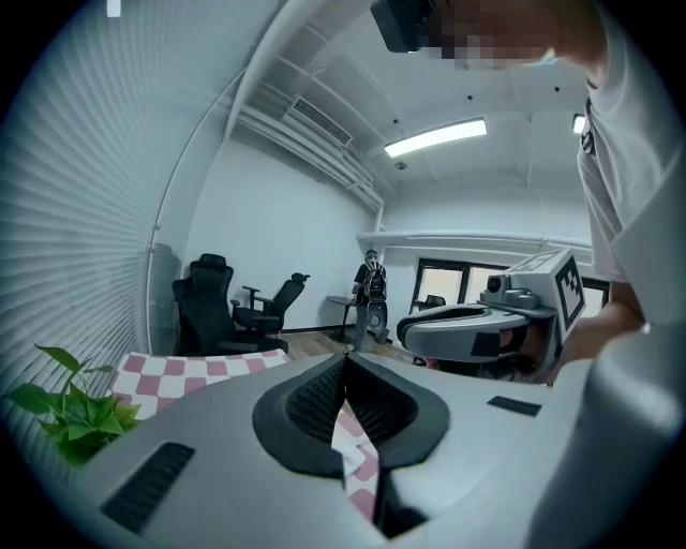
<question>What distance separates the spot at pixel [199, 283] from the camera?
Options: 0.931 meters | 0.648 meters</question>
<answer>0.931 meters</answer>
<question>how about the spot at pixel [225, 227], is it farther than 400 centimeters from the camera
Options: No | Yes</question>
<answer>No</answer>
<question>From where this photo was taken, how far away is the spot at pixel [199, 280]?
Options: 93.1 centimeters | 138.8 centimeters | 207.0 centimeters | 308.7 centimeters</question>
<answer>93.1 centimeters</answer>
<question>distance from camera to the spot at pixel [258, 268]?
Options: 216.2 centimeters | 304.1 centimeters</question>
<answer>216.2 centimeters</answer>
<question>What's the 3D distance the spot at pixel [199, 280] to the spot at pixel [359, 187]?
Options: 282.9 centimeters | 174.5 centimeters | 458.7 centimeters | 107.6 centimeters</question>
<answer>282.9 centimeters</answer>
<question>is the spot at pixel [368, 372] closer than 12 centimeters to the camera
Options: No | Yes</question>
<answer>Yes</answer>
